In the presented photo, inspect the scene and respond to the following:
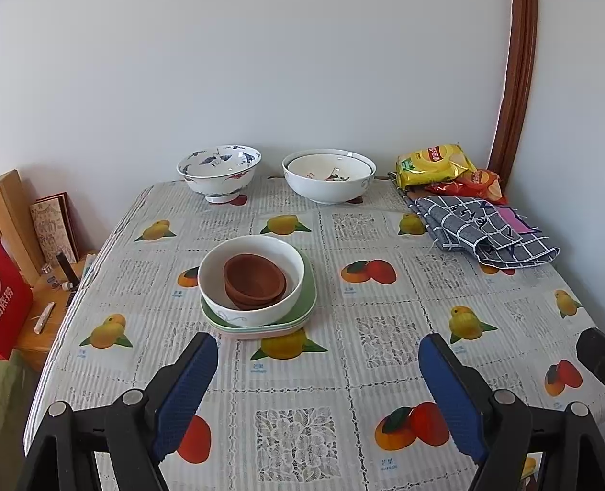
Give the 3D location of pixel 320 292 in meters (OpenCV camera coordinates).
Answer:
(0.024, 0.065, 0.401)

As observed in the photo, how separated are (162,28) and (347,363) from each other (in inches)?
29.82

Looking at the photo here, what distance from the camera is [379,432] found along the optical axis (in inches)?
9.54

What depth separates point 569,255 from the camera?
49.1 centimetres

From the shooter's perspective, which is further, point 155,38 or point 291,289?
point 155,38

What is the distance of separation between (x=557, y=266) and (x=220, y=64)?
3.101ft

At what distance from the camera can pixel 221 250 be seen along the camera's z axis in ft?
1.170

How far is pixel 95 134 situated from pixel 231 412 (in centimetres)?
74.5

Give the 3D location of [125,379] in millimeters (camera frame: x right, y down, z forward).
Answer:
(-212, 154, 275)

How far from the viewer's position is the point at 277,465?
0.711 feet

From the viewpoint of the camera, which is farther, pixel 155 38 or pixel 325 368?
pixel 155 38

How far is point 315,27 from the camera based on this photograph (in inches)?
20.75

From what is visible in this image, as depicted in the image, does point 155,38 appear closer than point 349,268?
No

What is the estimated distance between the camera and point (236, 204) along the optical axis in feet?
1.961

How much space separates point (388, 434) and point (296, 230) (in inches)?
14.26

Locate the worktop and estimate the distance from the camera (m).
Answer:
(419,261), 0.455 m

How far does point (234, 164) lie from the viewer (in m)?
0.657

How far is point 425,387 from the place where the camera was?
11.04 inches
